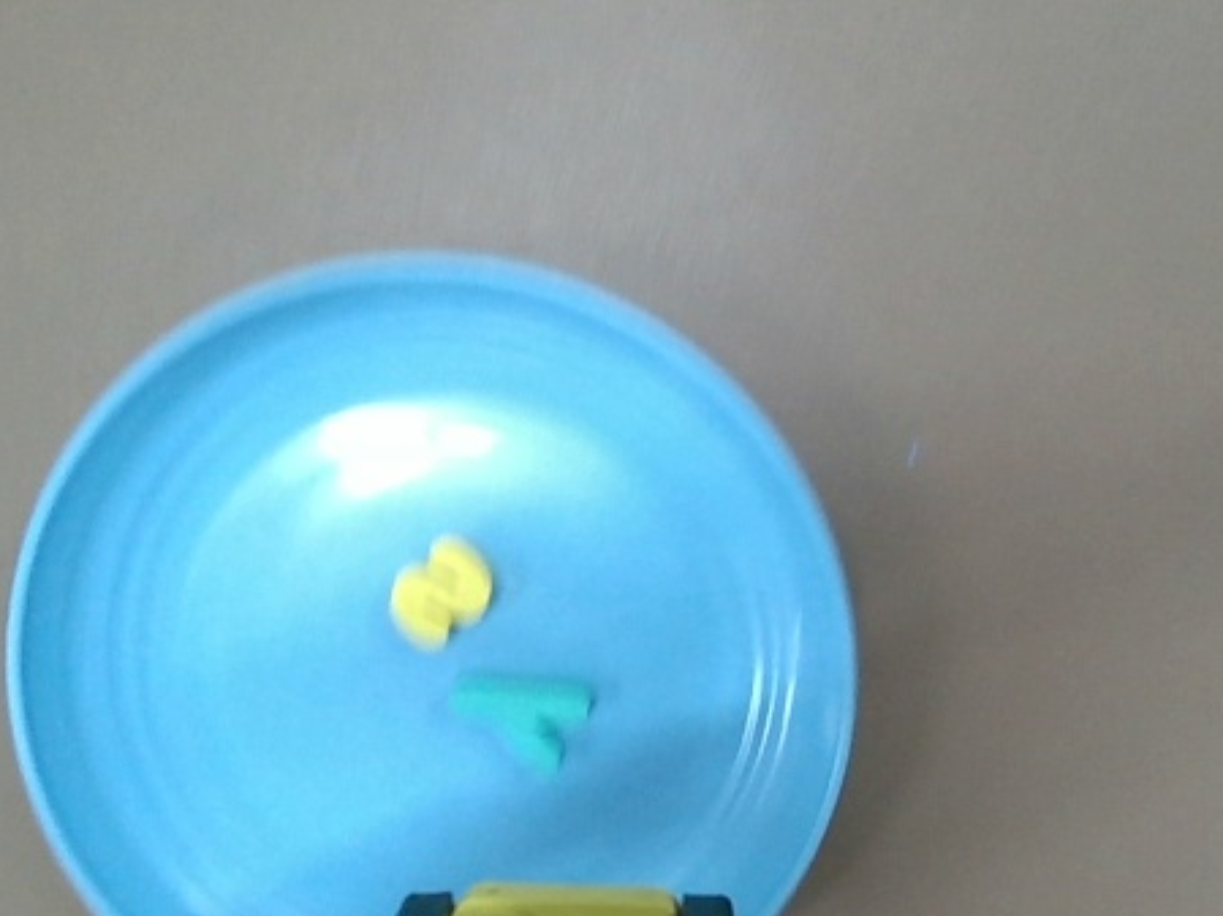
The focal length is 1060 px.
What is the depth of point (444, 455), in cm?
25.4
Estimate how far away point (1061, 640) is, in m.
0.27
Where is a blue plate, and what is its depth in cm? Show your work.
Location: (251, 762)
Endpoints: (8, 693), (836, 554)
Span in the image = sqrt((836 - 8)**2 + (693 - 554)**2) = 840 px
Real span ~ 19.4 cm
Distance = focal length * real span / span in the image = 1060 * 19.4 / 840 = 24.5 cm
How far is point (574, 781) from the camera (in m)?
0.26
